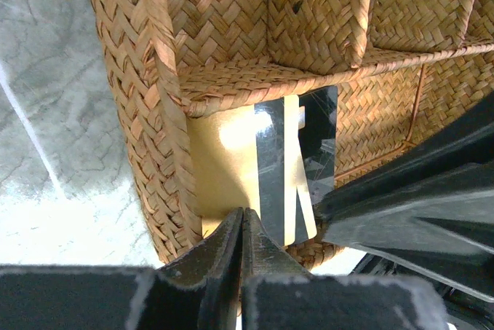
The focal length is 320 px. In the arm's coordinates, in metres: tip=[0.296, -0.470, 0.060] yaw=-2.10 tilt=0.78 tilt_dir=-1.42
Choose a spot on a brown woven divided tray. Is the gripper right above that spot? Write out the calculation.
Brown woven divided tray: at (205, 57)
Where the gripper would land: (200, 182)
Error right in the image ≈ 0.005 m
Error up in the image ≈ 0.068 m
Image right, in the arm's axes = (cos(yaw), sin(yaw)) = (cos(-2.10), sin(-2.10)) = (-0.505, -0.863)
Image up, in the arm's axes = (-sin(yaw), cos(yaw)) = (0.863, -0.505)
Move = error right · image right + error up · image up = 0.005 · (-0.505, -0.863) + 0.068 · (0.863, -0.505) = (0.056, -0.039) m
Goal = tip + move = (0.296, -0.470) + (0.056, -0.039) = (0.352, -0.509) m
Length of the move = √(0.056² + (-0.039)²) = 0.068 m
Lined up (within 0.02 m)? 0.068 ≥ 0.02, so no
